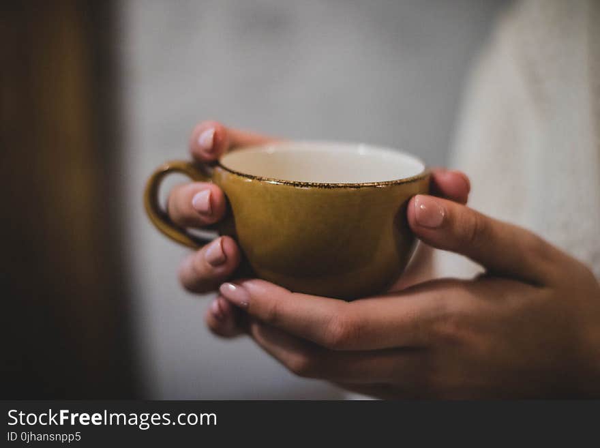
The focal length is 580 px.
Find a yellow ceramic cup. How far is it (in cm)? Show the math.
Pixel: (311, 213)
Edge pixels: (146, 193), (408, 226)
Apparent span = sqrt((408 - 146)^2 + (226 - 193)^2) = 264 px
Actual span: about 11.3 cm
Depth = focal length * actual span / apparent span = 580 * 11.3 / 264 = 24.8 cm
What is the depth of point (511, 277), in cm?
27.6
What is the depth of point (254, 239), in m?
0.252
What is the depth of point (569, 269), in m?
0.275
